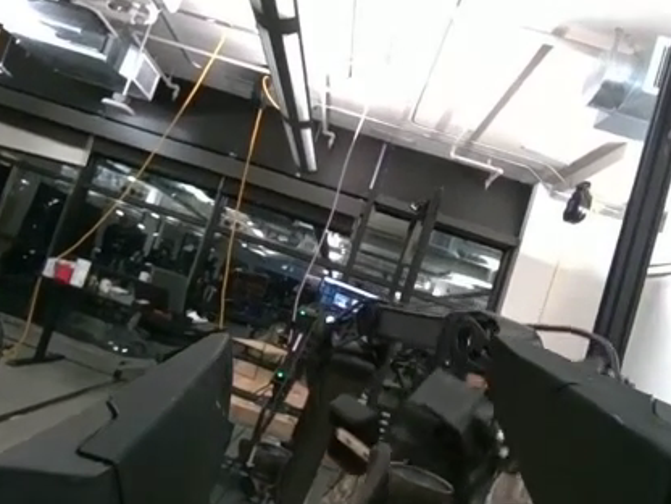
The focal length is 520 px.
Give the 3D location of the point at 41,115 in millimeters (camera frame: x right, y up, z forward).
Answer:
(-2447, 1131, 4262)

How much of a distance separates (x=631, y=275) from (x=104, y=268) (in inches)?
157.11

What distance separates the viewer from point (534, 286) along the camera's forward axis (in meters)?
3.52

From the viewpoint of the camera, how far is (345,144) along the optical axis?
3893 mm

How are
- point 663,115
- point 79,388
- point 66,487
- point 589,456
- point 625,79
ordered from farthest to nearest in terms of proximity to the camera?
point 79,388 → point 625,79 → point 663,115 → point 589,456 → point 66,487

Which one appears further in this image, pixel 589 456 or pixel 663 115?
pixel 663 115

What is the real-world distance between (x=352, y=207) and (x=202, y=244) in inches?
45.76

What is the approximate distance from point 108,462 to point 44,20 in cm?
438.9

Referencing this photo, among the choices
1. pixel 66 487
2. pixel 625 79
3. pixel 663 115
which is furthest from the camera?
pixel 625 79

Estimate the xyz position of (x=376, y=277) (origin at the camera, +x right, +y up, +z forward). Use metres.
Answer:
(0.278, -0.175, 3.629)

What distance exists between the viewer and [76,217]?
13.546 ft

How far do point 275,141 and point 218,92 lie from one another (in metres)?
0.67

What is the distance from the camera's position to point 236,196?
13.001ft

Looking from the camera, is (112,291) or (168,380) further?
(112,291)

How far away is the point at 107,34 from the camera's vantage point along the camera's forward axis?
3599 millimetres

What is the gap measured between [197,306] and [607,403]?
3.94m

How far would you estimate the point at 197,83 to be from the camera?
415.5 centimetres

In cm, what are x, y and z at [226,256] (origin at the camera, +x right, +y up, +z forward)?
(-81.7, -3.2, 388.3)

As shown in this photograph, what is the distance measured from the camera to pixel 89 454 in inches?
2.30

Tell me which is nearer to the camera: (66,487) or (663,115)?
(66,487)

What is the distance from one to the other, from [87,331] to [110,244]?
2.493 ft

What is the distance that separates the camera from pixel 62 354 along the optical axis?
4398 mm

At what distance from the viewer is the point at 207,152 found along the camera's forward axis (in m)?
4.09
